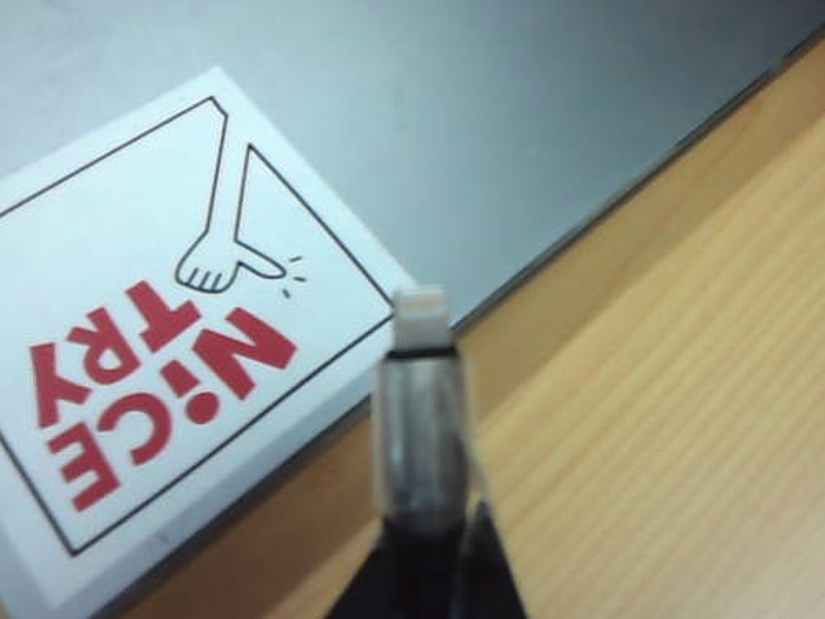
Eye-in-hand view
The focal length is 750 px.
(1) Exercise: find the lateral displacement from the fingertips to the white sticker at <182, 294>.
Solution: 6.5 centimetres to the left, approximately.
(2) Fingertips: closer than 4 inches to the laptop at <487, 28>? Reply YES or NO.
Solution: NO
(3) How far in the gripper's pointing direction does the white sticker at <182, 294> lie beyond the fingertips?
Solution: Estimated 7.4 centimetres.
